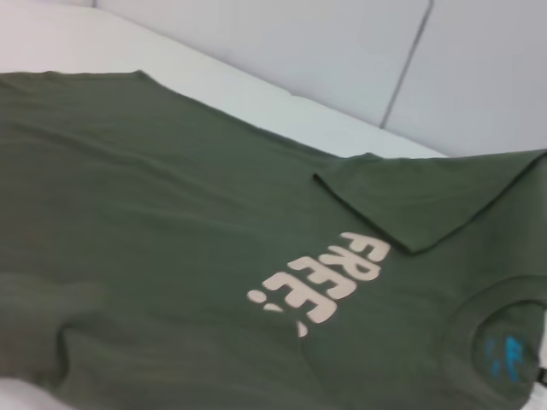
Between the spot at pixel x=461, y=229 and the shirt near x=170, y=221, how far is it? No need to be exact. Spell it out. -> twelve inches
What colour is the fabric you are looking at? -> Dark green
At what distance from the camera does the spot at pixel x=94, y=371 appear? No need to be exact. Spell it out. -> eleven inches
The shirt near x=170, y=221 or the spot at pixel x=461, y=229: which one is nearer the camera? -> the shirt near x=170, y=221
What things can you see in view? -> A garment with printed lettering, a white surface, and a dark rounded part with a blue patch
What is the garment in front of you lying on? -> It is lying on a white surface.
